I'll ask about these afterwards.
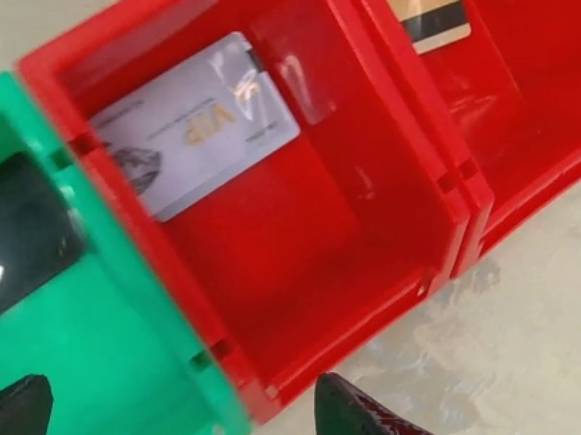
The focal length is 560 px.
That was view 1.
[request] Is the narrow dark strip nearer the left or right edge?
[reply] Right
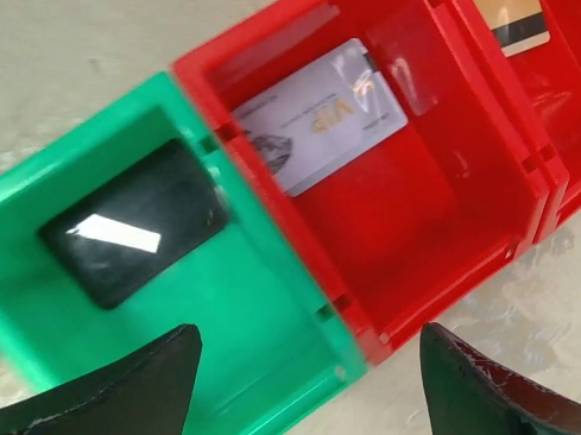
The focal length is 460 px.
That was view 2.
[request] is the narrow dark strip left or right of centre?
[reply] Right
